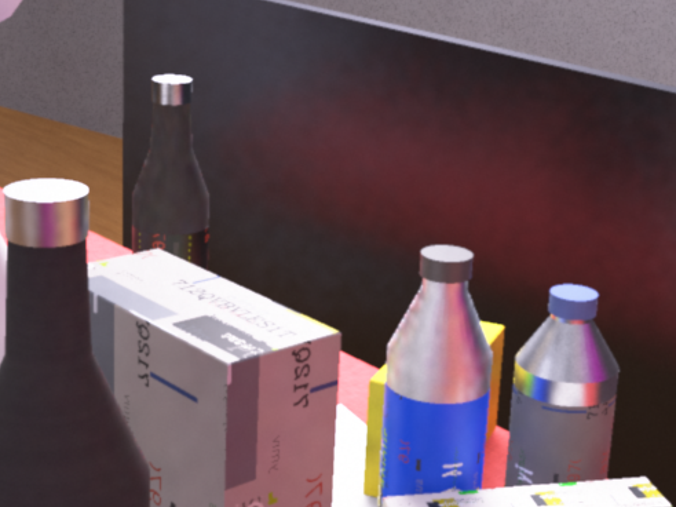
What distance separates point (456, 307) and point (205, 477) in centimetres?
20.6

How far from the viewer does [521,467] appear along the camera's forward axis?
2.896 feet

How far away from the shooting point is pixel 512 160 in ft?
3.995

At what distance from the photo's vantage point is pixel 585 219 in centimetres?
116.6

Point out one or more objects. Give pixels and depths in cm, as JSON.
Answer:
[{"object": "bottle", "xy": [562, 397], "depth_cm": 85.4}]

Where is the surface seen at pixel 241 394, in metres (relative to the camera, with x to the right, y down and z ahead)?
(-0.043, 0.063, 0.624)

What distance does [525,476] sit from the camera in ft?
2.891

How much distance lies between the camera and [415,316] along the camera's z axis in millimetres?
794

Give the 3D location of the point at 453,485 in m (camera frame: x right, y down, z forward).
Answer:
(0.067, 0.135, 0.807)

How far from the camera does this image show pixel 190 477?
0.652m

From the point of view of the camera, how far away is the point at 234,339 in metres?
0.640

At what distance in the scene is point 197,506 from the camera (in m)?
0.652
